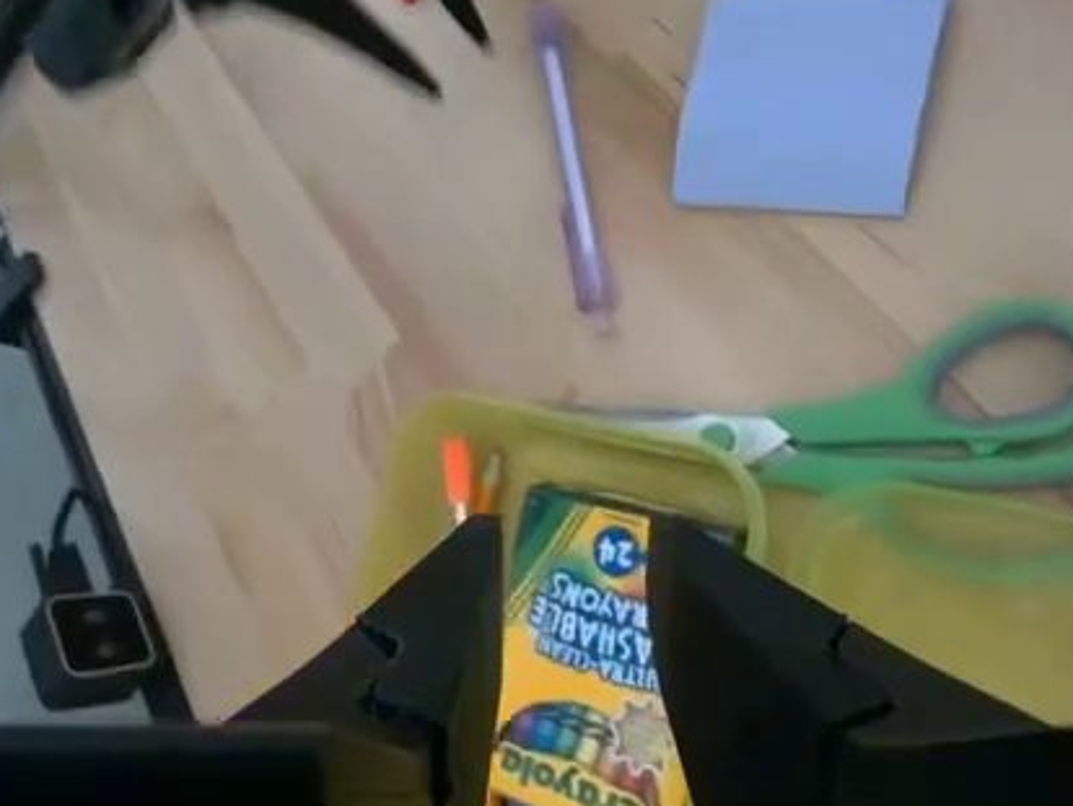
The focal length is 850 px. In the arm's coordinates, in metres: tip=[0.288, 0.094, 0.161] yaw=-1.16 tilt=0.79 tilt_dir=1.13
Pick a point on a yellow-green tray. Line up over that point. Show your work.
Yellow-green tray: pixel (926, 555)
Going straight down, the gripper lands at: (864, 568)
Offset right in the image ≈ 0.017 m
Offset up in the image ≈ 0.002 m
Image right, in the arm's axes = (cos(yaw), sin(yaw)) = (cos(-1.16), sin(-1.16)) = (0.399, -0.917)
Image up, in the arm's axes = (-sin(yaw), cos(yaw)) = (0.917, 0.399)
Move = offset right × image right + offset up × image up = 0.017 × (0.399, -0.917) + 0.002 × (0.917, 0.399) = (0.009, -0.015) m
Target = tip + move = (0.288, 0.094) + (0.009, -0.015) = (0.297, 0.079) m
Length of the move = √(0.009² + (-0.015)²) = 0.017 m
Already lined up (within 0.02 m)? 0.017 < 0.02, so yes
